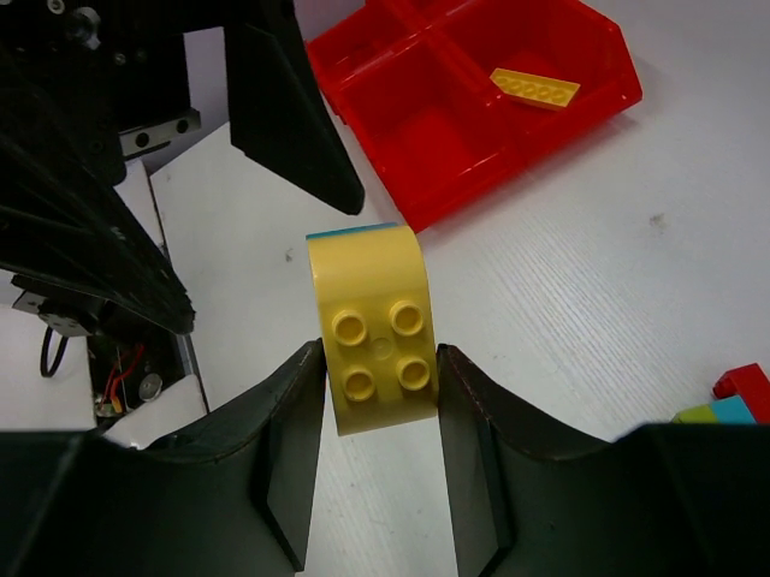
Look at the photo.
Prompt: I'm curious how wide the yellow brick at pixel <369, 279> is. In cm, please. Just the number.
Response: 3

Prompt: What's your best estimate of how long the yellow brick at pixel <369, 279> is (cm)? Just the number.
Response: 6

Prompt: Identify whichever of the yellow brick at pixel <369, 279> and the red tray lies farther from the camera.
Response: red tray

